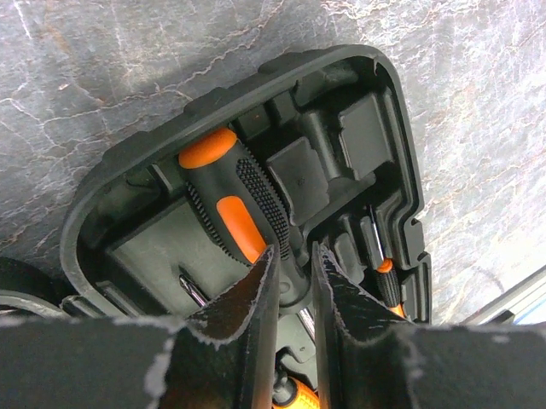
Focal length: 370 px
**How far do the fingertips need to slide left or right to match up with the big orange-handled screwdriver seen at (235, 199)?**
0.9 inches to the left to line up with the big orange-handled screwdriver seen at (235, 199).

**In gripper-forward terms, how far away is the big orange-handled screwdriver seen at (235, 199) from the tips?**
Roughly 0.3 inches ahead of the tips.

